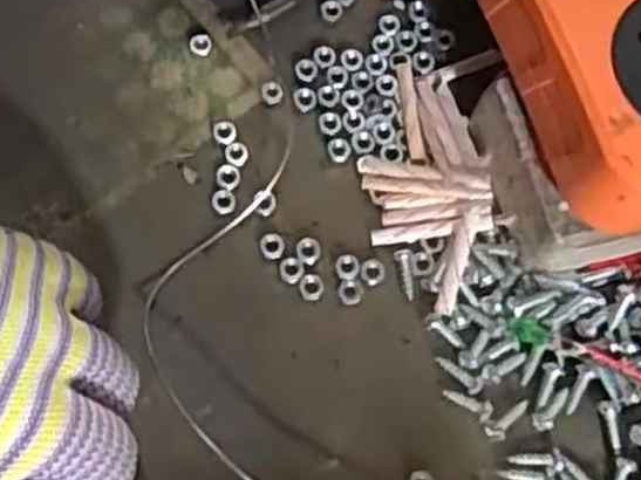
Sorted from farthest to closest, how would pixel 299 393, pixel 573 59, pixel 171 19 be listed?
pixel 171 19, pixel 299 393, pixel 573 59

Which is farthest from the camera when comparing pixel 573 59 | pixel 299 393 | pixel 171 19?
pixel 171 19

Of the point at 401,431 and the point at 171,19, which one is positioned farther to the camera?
the point at 171,19

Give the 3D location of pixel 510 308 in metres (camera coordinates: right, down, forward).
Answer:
(0.051, 0.018, 0.256)

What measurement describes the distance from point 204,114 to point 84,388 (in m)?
0.100

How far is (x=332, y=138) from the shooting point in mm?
268

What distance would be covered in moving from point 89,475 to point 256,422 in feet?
0.203

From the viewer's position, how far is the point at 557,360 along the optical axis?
10.05 inches

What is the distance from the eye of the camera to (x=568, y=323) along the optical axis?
258 millimetres

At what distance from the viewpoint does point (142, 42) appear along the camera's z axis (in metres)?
0.272

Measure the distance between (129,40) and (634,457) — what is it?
0.186 m

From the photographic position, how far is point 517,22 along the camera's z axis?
0.228 metres

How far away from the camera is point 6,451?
0.586 ft

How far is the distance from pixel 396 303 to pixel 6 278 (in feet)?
0.362

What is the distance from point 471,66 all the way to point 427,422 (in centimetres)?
10.7

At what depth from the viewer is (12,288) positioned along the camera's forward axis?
0.198 metres

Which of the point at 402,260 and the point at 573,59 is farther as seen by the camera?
the point at 402,260

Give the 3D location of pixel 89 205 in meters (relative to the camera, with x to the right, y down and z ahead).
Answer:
(-0.067, -0.010, 0.255)

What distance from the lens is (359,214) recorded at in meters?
0.263

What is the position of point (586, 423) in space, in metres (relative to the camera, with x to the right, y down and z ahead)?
(0.071, 0.049, 0.257)

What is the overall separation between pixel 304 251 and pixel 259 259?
1.3cm

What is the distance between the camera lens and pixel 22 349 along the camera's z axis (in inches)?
7.48

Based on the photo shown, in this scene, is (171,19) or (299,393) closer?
(299,393)
